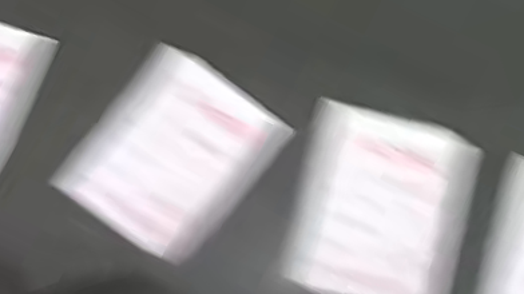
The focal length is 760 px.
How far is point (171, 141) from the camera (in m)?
0.440
